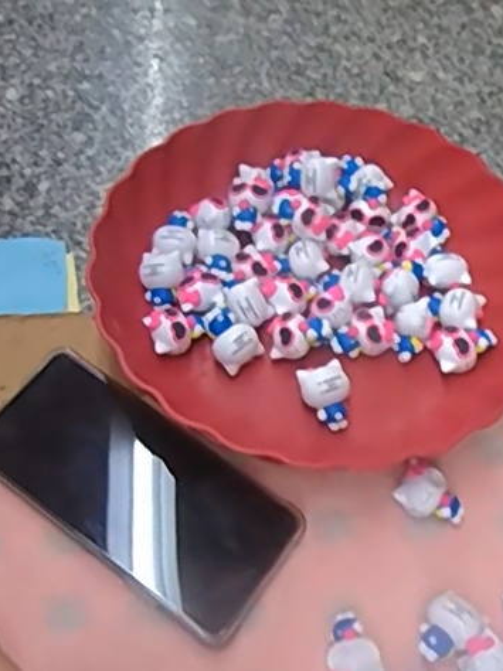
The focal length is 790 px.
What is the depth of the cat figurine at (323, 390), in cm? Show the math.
Opposite edges: (317, 366), (339, 431)
Physical size ≈ 3.7 cm
Size in the image = sqrt((339 - 317)^2 + (431 - 366)^2) = 69 px
Depth = focal length * physical size / size in the image = 790 * 3.7 / 69 = 42.4 cm
